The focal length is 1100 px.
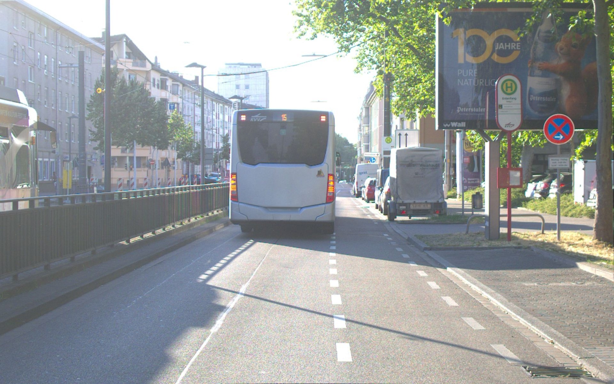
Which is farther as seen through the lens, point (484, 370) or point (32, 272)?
point (32, 272)

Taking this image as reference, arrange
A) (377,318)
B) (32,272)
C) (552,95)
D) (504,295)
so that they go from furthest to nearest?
(552,95) > (504,295) > (32,272) > (377,318)

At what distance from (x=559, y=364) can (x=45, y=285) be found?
21.2 feet

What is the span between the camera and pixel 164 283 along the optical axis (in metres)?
15.2

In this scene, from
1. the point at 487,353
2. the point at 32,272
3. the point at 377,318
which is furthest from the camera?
the point at 32,272

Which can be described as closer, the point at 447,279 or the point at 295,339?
the point at 295,339

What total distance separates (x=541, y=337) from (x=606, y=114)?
49.0ft

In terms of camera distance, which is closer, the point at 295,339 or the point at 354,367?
the point at 354,367

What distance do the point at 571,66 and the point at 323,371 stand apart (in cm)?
1749

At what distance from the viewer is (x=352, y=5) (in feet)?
165

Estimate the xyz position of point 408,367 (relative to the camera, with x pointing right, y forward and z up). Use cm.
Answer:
(84, 885, -144)

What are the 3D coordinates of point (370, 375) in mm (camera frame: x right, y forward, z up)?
(512, 8565, -1452)

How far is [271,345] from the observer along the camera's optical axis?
1000 centimetres

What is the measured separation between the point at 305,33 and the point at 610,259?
3927 cm

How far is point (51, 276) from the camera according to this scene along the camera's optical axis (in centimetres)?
1366

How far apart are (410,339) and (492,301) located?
3597 millimetres

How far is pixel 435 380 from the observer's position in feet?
27.2

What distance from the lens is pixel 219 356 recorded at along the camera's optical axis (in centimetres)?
929

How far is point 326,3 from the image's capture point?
54.8 meters

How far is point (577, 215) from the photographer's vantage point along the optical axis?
3878 cm

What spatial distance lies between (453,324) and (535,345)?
1474 millimetres

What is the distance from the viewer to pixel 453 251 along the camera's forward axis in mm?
22279

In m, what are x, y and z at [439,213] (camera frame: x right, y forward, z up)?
(4.57, 37.29, -0.86)
